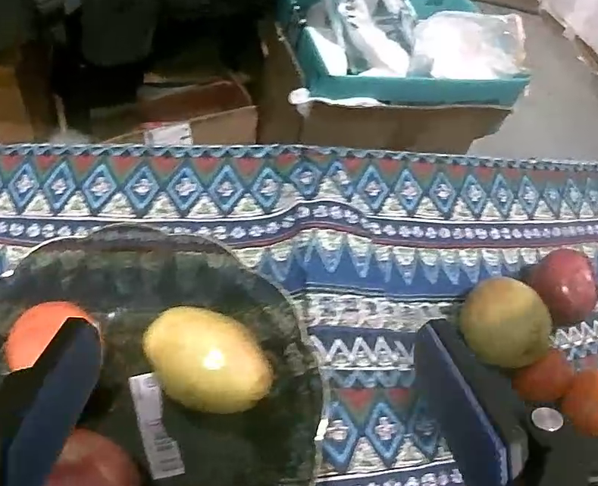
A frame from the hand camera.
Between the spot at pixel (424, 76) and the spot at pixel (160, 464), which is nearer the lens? spot at pixel (160, 464)
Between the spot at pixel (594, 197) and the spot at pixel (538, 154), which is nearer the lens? spot at pixel (594, 197)
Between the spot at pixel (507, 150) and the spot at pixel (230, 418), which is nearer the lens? spot at pixel (230, 418)
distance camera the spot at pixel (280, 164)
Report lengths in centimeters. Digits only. 39.9
